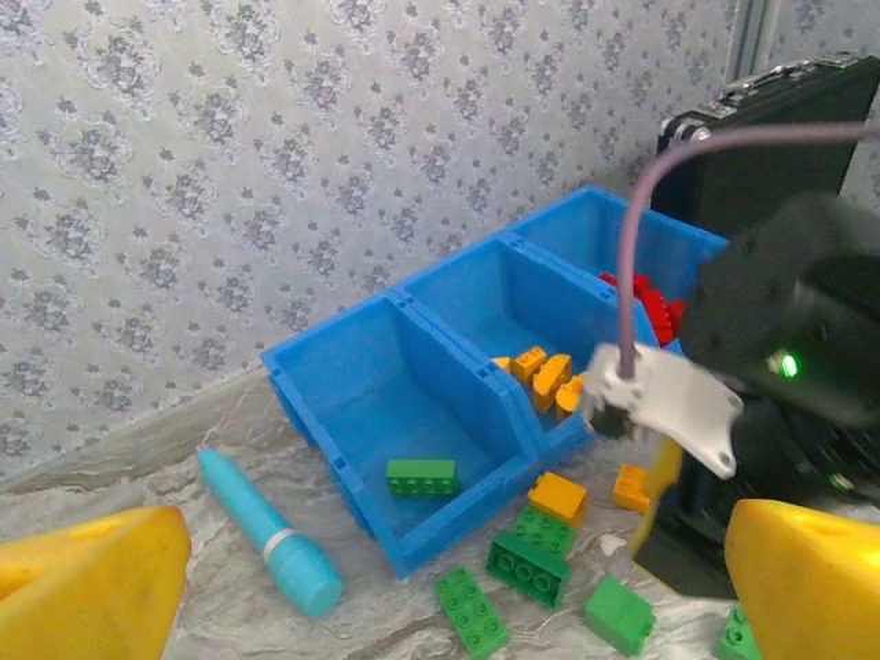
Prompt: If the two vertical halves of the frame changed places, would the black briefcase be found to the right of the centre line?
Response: no

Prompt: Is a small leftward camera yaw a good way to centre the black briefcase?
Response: no

